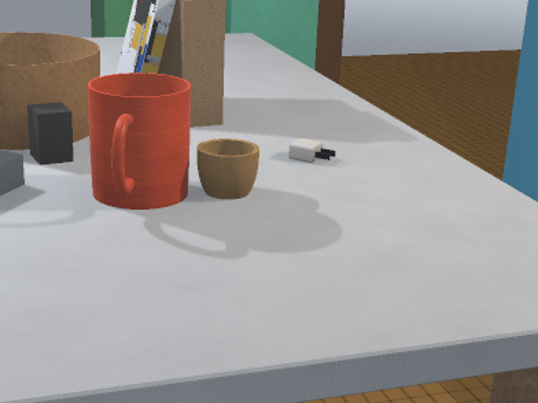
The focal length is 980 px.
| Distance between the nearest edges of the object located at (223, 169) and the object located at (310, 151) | 0.093 metres |
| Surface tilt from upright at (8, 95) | 3 deg |
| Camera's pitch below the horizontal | 20 deg |
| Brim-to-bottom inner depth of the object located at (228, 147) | 0.038 metres |
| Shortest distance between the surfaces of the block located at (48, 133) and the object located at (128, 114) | 0.069 metres |
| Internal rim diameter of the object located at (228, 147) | 0.047 metres |
